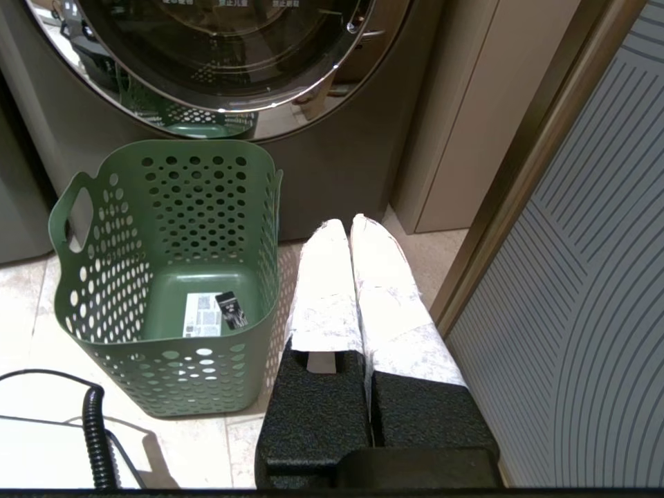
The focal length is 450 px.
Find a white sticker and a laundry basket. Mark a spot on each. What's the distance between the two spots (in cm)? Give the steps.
White sticker: at (200, 312), depth ~ 87.4 cm
Laundry basket: at (179, 250), depth ~ 89.3 cm
Offset across the image ~ 13.1 cm
Depth offset = 89.3 - 87.4 = 1.9 cm
Distance = sqrt(offset across the image**2 + depth offset**2) = sqrt(13.1**2 + 1.9**2) = 13.2 cm
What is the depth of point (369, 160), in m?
0.894
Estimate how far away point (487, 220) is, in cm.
47.9
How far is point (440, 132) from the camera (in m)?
0.856
